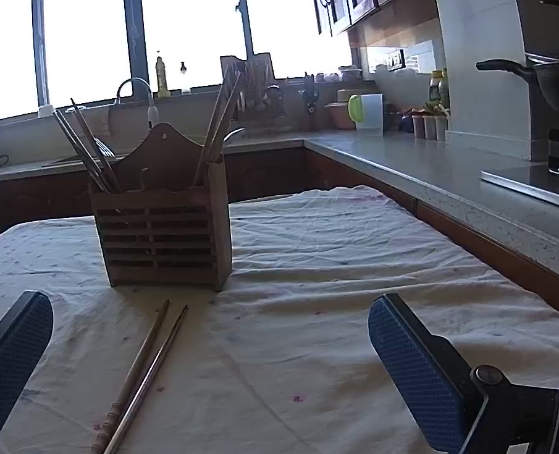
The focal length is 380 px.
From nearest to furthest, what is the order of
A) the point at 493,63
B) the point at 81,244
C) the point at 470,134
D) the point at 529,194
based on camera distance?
the point at 529,194
the point at 81,244
the point at 493,63
the point at 470,134

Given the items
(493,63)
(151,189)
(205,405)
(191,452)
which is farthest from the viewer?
(493,63)

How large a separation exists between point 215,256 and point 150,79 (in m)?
1.932

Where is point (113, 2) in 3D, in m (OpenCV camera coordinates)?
(-0.974, -1.368, 1.866)

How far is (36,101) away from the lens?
193.9cm

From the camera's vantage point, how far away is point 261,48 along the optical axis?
2.068 m

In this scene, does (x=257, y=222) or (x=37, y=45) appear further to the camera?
(x=37, y=45)

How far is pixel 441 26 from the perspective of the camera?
89.7cm

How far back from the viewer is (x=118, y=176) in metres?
0.439

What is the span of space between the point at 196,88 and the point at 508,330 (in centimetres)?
207.9

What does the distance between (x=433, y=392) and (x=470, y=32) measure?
98.3 cm

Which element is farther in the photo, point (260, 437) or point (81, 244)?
point (81, 244)

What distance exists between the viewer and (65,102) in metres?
1.994

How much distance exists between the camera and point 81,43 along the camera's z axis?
6.262 ft

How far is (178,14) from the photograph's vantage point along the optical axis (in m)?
1.949

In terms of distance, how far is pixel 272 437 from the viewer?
0.210 m

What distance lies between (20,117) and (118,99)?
30.84 inches

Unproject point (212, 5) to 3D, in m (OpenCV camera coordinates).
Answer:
(-0.360, -1.314, 1.964)

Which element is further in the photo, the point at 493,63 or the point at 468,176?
the point at 493,63

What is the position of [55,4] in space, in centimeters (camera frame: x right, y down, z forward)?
(-137.6, -140.7, 179.9)

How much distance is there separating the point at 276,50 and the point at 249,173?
39.23 inches

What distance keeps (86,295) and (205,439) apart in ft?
0.877

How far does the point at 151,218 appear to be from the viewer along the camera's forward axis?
39.6cm
